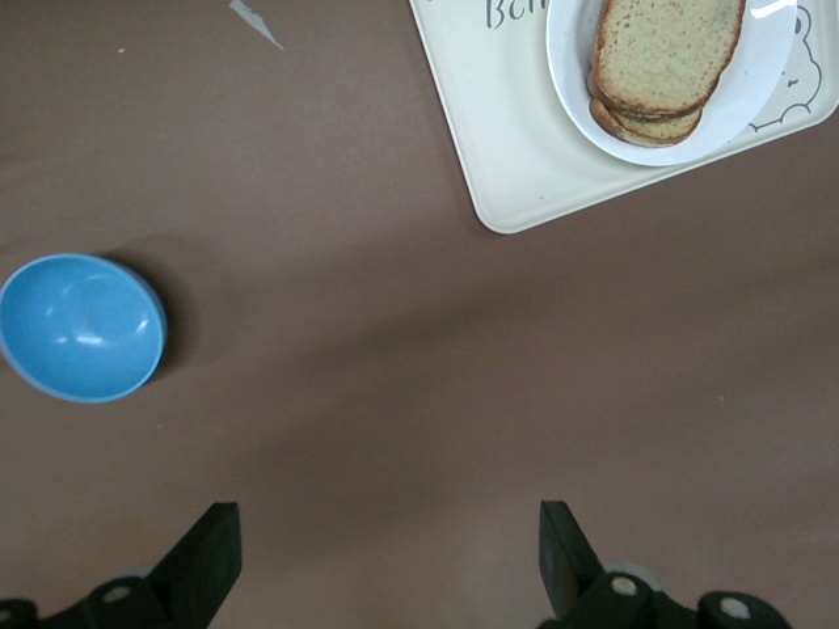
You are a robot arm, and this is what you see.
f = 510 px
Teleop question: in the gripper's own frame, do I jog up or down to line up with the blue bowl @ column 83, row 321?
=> Up
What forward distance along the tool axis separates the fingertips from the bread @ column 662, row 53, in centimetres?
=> Roughly 27.1 cm
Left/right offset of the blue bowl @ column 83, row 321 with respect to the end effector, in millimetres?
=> Left 310 mm
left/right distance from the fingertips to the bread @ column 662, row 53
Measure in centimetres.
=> Right 20.5 cm
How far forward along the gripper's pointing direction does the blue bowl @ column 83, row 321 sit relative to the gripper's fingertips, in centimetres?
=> Roughly 31.3 cm
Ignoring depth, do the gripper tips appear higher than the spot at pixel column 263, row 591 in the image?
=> Yes
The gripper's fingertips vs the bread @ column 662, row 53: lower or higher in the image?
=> Lower
